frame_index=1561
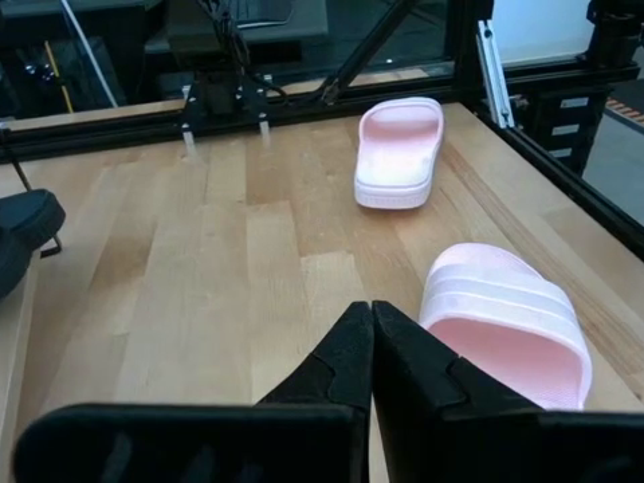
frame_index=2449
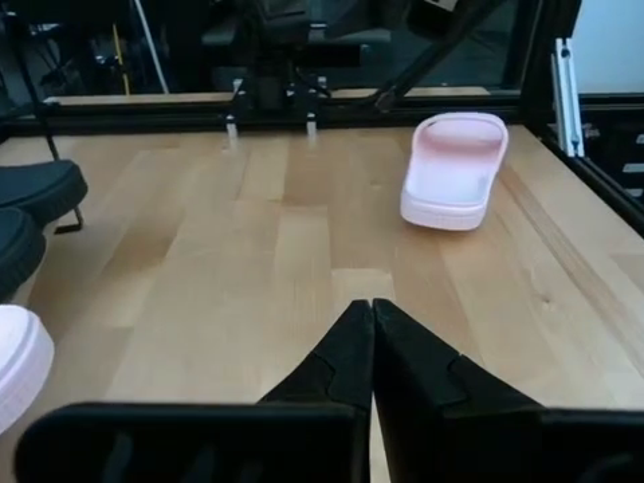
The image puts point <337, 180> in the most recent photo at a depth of 48 cm.
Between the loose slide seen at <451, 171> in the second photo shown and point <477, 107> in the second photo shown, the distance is 24 cm.
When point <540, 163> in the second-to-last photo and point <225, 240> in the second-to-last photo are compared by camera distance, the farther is point <540, 163> in the second-to-last photo.
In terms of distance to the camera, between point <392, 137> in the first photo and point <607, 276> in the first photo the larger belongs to point <392, 137> in the first photo.
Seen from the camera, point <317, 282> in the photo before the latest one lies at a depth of 37 cm.
